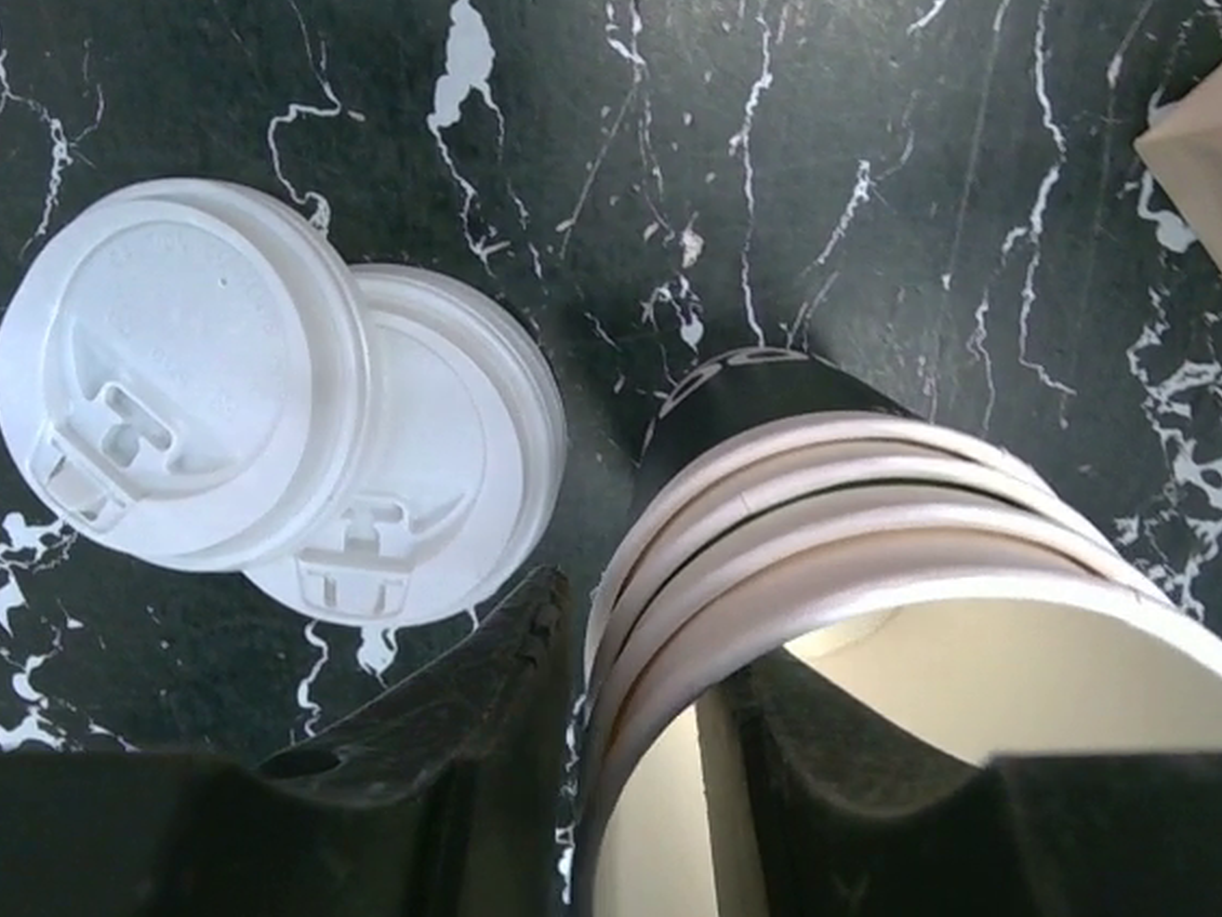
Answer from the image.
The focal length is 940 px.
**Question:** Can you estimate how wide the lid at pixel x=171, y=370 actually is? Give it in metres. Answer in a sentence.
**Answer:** From the image, the width of the lid at pixel x=171, y=370 is estimated at 0.076 metres.

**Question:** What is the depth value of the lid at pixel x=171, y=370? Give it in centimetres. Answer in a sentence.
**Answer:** The camera sees the lid at pixel x=171, y=370 at a depth of 20.4 centimetres.

